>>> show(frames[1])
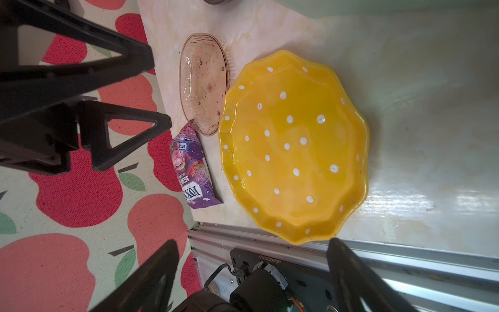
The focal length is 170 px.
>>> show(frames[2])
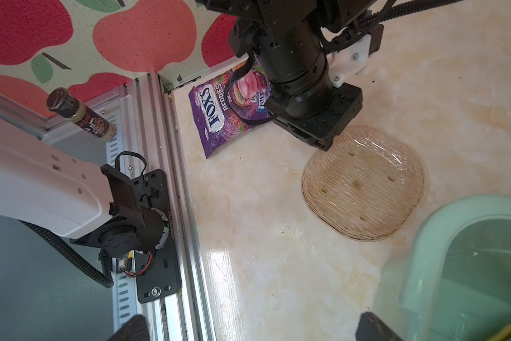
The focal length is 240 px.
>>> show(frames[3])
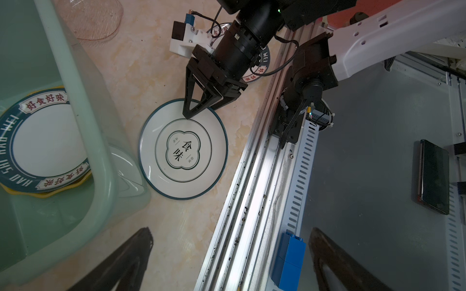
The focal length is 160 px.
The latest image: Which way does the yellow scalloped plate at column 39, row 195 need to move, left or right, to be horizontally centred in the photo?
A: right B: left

A: right

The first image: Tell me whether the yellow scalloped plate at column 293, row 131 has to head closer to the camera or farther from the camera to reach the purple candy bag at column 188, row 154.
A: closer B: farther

B: farther

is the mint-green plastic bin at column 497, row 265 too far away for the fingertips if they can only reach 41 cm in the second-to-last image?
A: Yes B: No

B: No

